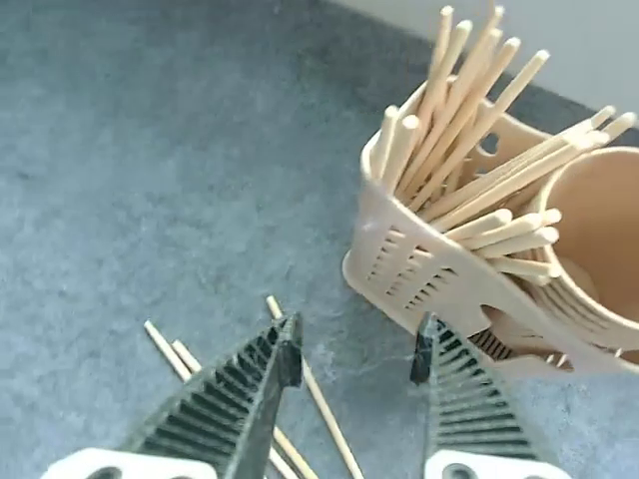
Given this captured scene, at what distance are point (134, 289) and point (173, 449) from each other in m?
0.275

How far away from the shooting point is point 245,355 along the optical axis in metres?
0.104

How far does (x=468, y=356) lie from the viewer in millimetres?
105

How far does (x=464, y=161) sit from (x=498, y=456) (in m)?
0.187

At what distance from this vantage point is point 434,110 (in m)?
0.215

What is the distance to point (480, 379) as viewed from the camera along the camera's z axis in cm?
9.7

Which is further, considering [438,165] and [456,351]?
[438,165]

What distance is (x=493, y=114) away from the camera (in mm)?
199

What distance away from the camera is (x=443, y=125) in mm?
218

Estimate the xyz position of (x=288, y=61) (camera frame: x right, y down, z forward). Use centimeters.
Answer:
(-4.0, -16.5, 41.7)

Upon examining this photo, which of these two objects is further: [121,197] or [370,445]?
[121,197]

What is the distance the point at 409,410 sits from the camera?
30.9 centimetres

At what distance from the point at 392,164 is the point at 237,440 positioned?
12.3cm

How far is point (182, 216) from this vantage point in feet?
1.160

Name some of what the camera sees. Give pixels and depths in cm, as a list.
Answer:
- cream slotted basket (419,261): 22.3 cm

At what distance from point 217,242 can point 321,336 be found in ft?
0.354

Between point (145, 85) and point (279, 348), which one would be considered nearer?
point (279, 348)

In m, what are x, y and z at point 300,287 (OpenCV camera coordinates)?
(-0.023, 0.036, 0.336)
